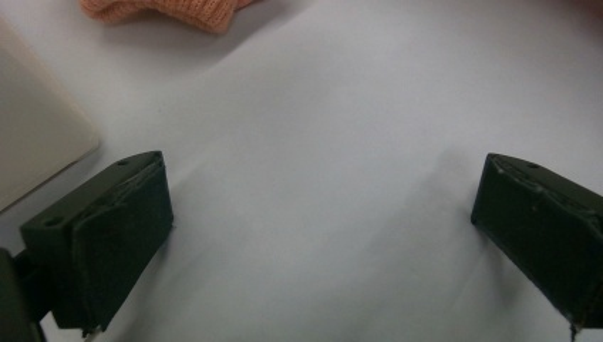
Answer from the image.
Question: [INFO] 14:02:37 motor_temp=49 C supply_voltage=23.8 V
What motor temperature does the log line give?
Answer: The log line gives a motor temperature of 49 C.

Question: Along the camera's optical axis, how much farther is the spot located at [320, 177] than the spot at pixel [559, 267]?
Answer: 1.6 inches

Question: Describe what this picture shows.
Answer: Two dark gripper jaws are open above a plain whitish-grey surface, with part of an orange knitted item at the top and the corner of a pale, flat object at the left.

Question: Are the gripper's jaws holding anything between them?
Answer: No, there is nothing between the jaws.

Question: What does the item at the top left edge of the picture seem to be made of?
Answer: Knitted fabric

